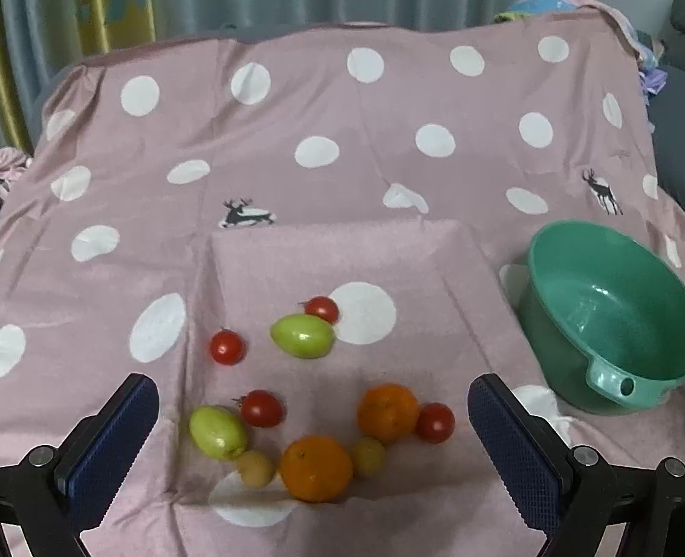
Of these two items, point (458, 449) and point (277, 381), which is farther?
point (277, 381)

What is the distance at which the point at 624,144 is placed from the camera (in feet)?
1.752

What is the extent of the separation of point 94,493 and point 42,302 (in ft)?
1.235

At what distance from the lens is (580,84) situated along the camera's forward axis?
0.526m

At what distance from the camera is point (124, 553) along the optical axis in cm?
16.1

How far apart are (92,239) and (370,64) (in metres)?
0.521

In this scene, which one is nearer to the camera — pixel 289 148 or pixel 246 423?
pixel 246 423

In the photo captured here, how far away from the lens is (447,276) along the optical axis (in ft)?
1.179

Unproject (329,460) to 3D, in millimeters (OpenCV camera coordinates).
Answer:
(-6, 109, 205)

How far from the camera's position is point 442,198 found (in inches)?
19.09

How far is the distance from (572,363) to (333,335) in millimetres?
190

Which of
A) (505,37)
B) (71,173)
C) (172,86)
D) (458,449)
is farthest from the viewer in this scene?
(505,37)

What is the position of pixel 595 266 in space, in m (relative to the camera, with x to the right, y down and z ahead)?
(0.282, -0.011, 0.345)

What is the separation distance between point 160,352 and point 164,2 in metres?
0.927

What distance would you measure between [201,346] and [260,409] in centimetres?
7.9

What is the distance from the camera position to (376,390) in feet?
0.821

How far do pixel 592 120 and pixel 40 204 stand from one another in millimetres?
951

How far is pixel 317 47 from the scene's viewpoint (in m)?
0.547

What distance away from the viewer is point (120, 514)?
181mm

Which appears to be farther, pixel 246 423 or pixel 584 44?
pixel 584 44

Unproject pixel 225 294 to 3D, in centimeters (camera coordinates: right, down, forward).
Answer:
(-11.1, 1.6, 34.1)

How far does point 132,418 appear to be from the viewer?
0.084 metres

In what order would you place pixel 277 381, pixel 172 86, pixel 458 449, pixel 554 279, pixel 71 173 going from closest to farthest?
pixel 458 449 < pixel 277 381 < pixel 554 279 < pixel 71 173 < pixel 172 86
